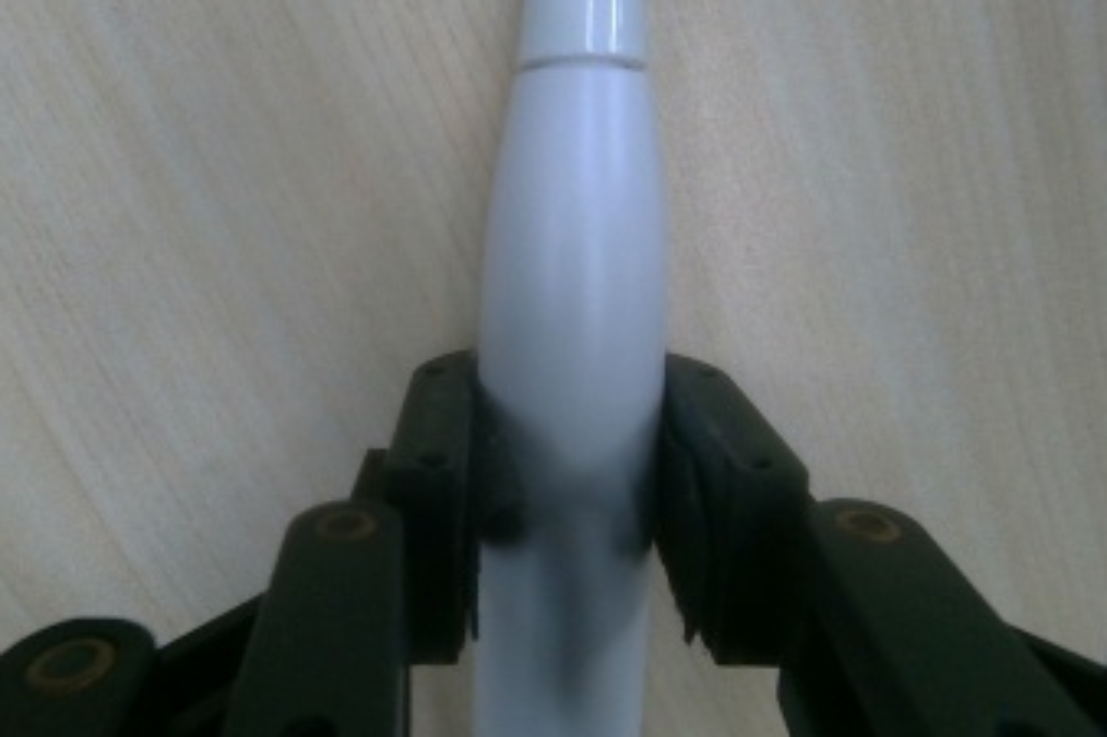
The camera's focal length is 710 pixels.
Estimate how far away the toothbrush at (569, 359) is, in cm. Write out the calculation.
Physical span ≈ 2.2 cm
Opposite edges: (479, 359), (663, 361)
Span in pixels = sqrt((663 - 479)^2 + (361 - 359)^2) = 184 px
Distance = focal length * physical span / span in pixels = 710 * 2.2 / 184 = 8.5 cm
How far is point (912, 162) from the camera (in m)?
0.107
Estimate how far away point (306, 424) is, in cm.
11.5
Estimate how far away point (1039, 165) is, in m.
0.108
